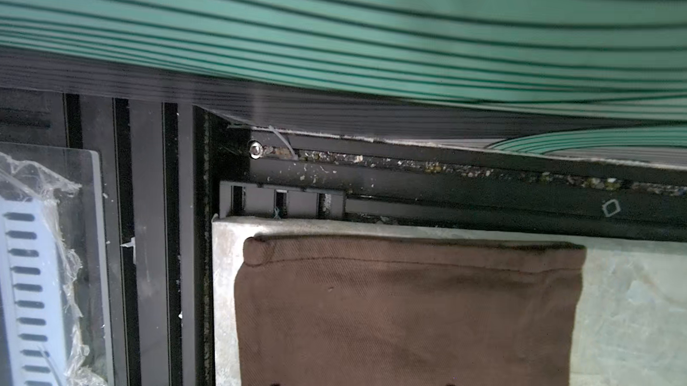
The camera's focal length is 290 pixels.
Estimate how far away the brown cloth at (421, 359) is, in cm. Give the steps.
Physical span ≈ 22.7 cm
Endpoints: (240, 358), (569, 360)
Span in the image = sqrt((569 - 240)^2 + (360 - 358)^2) = 329 px
Depth = focal length * physical span / span in the image = 290 * 22.7 / 329 = 20.0 cm
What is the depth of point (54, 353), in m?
0.19
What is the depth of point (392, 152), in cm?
22.5
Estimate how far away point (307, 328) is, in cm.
19.5
